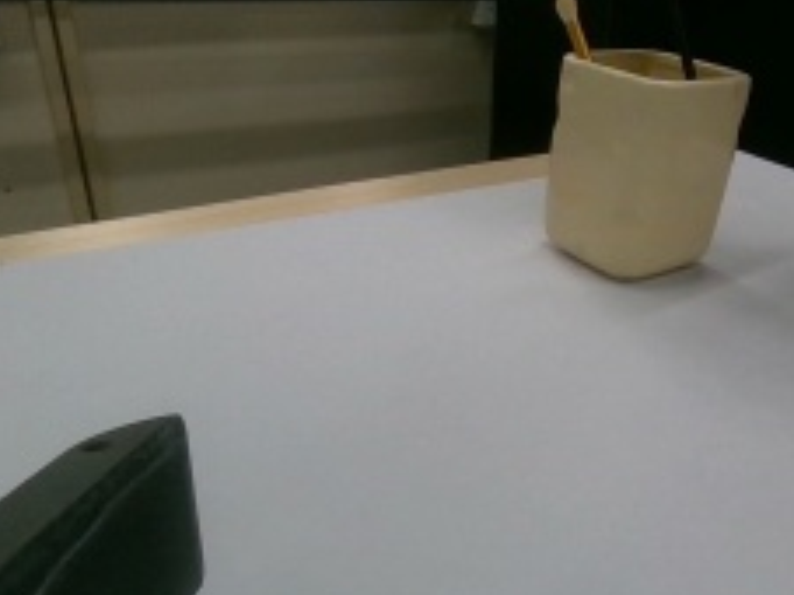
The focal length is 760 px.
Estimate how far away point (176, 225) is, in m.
0.506
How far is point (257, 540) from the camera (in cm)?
24.4
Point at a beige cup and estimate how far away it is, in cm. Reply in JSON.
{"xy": [645, 159], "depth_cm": 39.0}
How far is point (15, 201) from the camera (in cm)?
134.4
